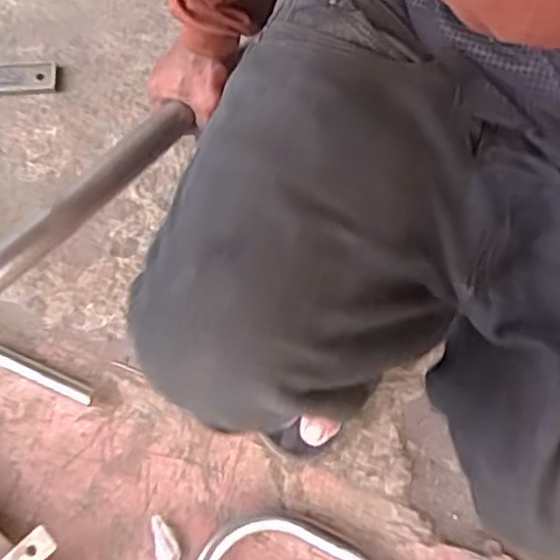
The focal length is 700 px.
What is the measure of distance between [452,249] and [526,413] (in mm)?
124

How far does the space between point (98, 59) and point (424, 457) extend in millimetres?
639

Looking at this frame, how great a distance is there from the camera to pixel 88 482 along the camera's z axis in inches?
28.10

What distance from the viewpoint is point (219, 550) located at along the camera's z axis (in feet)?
2.257

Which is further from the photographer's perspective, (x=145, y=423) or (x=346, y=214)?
(x=145, y=423)

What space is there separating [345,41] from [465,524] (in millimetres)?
517

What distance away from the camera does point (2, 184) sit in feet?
2.751

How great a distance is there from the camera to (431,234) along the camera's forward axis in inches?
16.20

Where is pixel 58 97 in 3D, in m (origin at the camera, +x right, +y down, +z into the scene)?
(-0.295, -0.243, 0.889)

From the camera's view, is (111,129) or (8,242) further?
(111,129)

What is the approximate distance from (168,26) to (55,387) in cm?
52.2

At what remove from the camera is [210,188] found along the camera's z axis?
1.208ft

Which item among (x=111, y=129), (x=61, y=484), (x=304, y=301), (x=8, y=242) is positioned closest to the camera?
(x=304, y=301)

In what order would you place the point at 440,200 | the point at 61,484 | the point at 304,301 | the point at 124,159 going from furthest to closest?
1. the point at 61,484
2. the point at 124,159
3. the point at 440,200
4. the point at 304,301

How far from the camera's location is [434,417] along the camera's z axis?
30.76 inches

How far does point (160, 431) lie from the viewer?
74.1 centimetres

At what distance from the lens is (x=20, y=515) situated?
0.699m

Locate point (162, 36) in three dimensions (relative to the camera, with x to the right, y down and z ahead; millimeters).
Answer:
(-166, -345, 947)

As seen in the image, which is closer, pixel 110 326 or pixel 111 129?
pixel 110 326

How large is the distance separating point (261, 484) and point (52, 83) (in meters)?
0.567

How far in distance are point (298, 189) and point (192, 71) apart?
0.309 m

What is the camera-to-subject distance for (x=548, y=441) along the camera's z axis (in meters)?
0.463

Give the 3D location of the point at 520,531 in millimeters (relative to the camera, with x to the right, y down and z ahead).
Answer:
(150, 156, 488)
